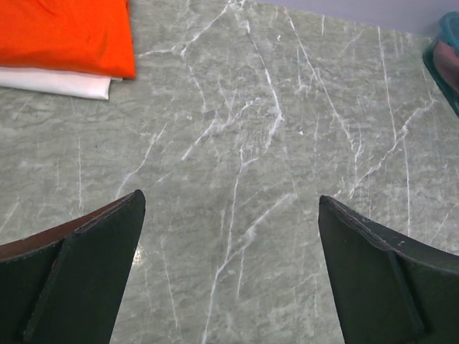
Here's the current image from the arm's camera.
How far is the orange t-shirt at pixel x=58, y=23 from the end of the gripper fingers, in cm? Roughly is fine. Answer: Approximately 36 centimeters
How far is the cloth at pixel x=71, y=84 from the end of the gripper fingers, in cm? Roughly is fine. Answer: Approximately 33 centimeters
